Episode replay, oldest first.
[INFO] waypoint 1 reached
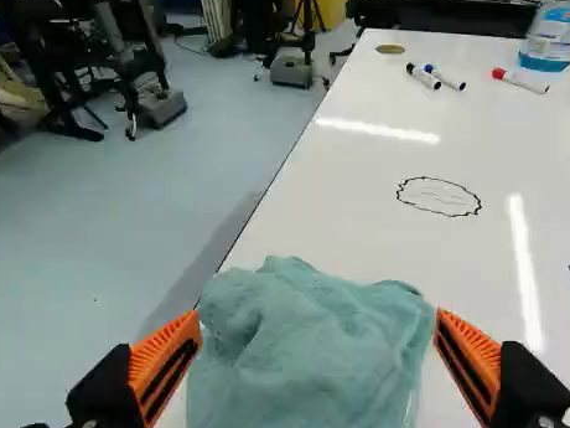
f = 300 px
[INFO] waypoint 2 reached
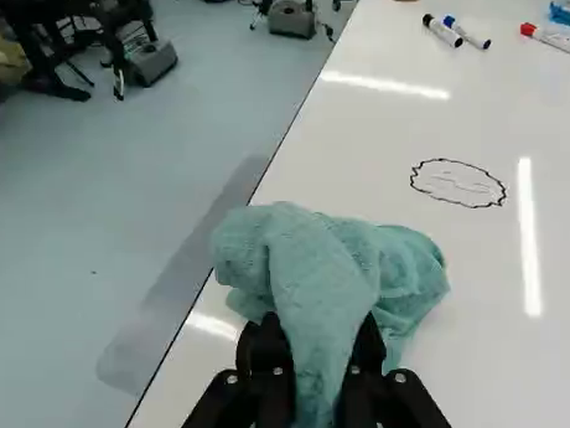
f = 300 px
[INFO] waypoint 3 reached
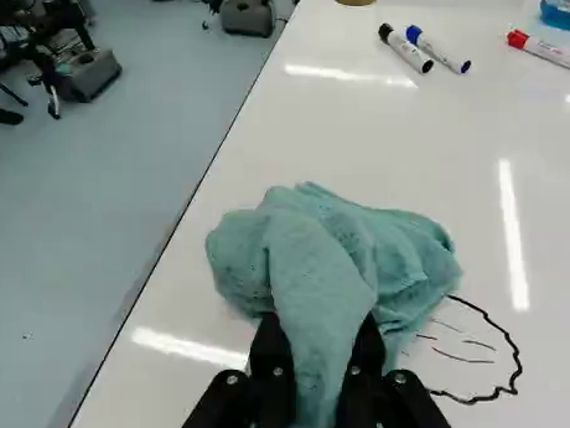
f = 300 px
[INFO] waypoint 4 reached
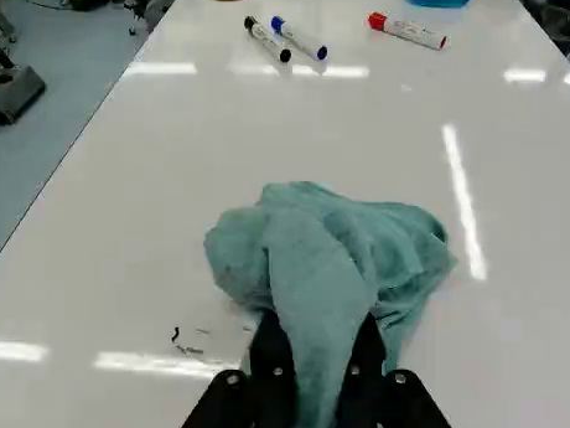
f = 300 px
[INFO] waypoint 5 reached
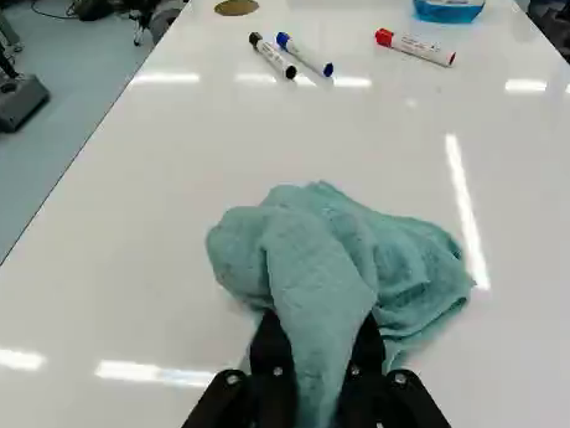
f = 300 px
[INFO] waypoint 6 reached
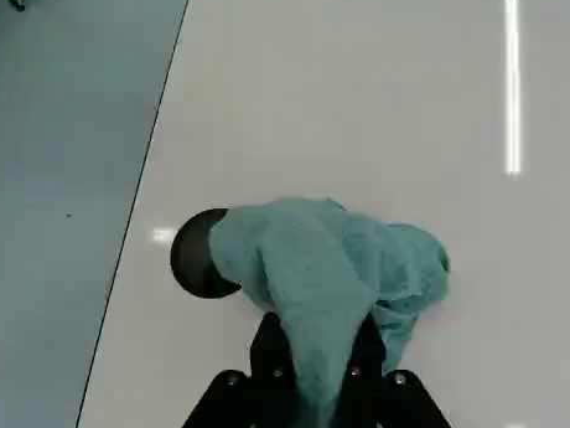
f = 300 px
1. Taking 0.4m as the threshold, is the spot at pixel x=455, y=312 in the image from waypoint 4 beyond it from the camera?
No
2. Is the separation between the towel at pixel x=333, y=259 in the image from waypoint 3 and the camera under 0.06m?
No
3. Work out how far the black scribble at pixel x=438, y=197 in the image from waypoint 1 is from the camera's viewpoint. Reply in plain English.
About 0.37m from the camera.
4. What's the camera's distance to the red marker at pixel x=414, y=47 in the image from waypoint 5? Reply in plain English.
Maybe 0.43m.
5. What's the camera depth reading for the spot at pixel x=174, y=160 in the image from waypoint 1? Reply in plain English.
Roughly 1.96m from the viewpoint.
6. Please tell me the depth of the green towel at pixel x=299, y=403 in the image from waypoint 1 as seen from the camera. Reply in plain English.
It's roughly 0.15m from the lens.
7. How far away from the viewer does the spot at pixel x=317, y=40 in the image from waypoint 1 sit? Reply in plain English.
I'd estimate 3.63m.
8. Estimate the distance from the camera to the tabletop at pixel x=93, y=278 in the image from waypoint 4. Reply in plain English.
Approximately 0.24m.
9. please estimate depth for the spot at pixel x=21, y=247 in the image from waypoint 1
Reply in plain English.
1.48m.
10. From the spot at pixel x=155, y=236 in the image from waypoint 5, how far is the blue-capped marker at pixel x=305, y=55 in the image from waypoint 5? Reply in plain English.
Close to 0.32m.
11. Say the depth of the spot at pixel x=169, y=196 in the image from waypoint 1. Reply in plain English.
1.69m.
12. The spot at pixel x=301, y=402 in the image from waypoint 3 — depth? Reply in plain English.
0.12m from the camera.
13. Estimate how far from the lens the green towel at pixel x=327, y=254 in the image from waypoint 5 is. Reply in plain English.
0.15m from the camera.
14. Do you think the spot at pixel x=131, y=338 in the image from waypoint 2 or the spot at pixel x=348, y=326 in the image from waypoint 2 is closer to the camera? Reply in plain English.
The spot at pixel x=348, y=326 in the image from waypoint 2 is nearer the lens.
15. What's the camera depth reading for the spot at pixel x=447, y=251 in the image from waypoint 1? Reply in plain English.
0.30m from the camera.
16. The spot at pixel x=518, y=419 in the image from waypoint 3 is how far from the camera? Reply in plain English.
It's 0.15m away.
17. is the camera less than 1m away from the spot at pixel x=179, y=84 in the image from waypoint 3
No
